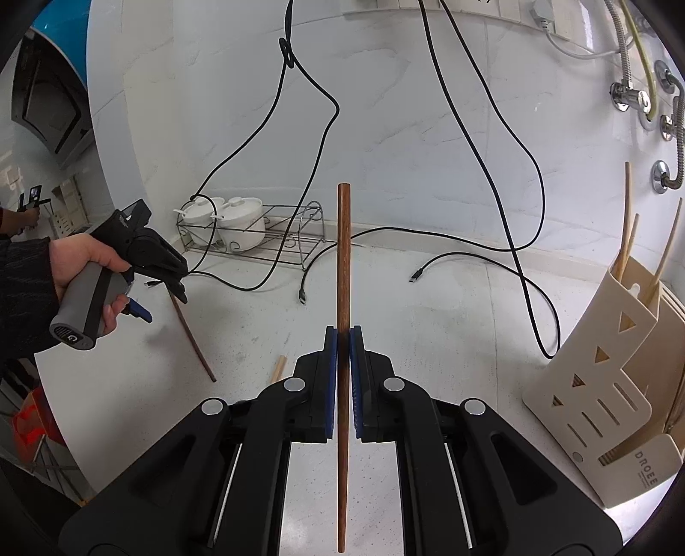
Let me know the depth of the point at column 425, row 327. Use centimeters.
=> 30.8
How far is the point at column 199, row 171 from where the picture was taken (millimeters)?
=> 510
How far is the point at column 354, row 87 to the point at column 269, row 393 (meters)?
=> 0.397
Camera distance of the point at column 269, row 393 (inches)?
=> 2.8
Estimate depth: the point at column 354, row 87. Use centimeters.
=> 32.0
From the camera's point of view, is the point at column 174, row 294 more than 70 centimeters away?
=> No.
